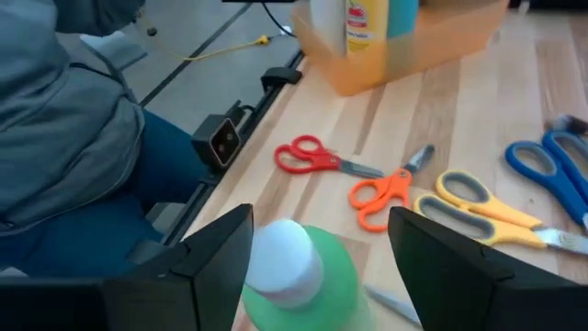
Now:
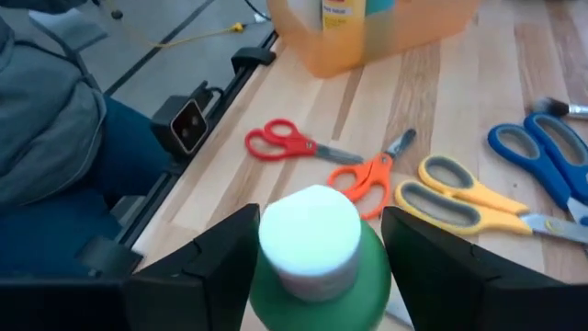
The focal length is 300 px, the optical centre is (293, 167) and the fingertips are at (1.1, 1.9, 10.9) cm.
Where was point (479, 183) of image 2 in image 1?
[494, 198]
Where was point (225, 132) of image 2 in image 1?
[256, 147]
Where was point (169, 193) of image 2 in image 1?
[206, 202]
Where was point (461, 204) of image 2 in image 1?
[477, 217]
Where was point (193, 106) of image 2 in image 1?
[229, 124]
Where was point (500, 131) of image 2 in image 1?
[517, 149]
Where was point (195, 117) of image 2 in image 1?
[230, 133]
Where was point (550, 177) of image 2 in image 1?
[566, 193]
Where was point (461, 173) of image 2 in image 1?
[477, 188]
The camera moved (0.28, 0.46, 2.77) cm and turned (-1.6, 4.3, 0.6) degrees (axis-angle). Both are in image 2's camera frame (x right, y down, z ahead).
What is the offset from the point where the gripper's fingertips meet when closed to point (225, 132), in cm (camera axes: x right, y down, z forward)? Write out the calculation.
Same point in image 1: (256, 147)
Lens distortion: small
With the camera's turn undone = (256, 147) rotated by (1.6, -4.3, -0.6) degrees = (233, 139)
Shift in x = 233 - 225 = 8 px, too small to triangulate
Estimated depth ≈ 33.7 cm
Right of the camera = (x - centre x) × depth / focal length = (225 - 293) × 33.7 / 300 = -7.6 cm
Down from the camera = (y - centre y) × depth / focal length = (132 - 167) × 33.7 / 300 = -3.9 cm
Offset = (right, down, depth) - fingertips = (-7.6, -3.9, 33.7) - (1.1, 1.9, 10.9) = (-8.7, -5.8, 22.8) cm
Between the fingers? no
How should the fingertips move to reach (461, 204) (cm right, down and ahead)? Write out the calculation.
Same point in image 1: (477, 217)
Lens distortion: small
With the camera's turn undone = (477, 217) rotated by (1.6, -4.3, -0.6) degrees = (447, 205)
Shift in x = 447 - 461 = -14 px
Pixels from centre = 447 - 293 = 154 px
Depth = (focal length × move right - pixels from centre × move ahead) / shift = (300 × 0.28 - 154 × 2.77) / (-14) = (84 - 426.58) / (-14) = -342.58 / (-14) = 24.5 cm
Right of the camera = (x - centre x) × depth / focal length = (461 - 293) × 24.5 / 300 = 13.7 cm
Down from the camera = (y - centre y) × depth / focal length = (204 - 167) × 24.5 / 300 = 3.0 cm
Offset = (right, down, depth) - fingertips = (13.7, 3.0, 24.5) - (1.1, 1.9, 10.9) = (12.6, 1.1, 13.6) cm
Between the fingers? no
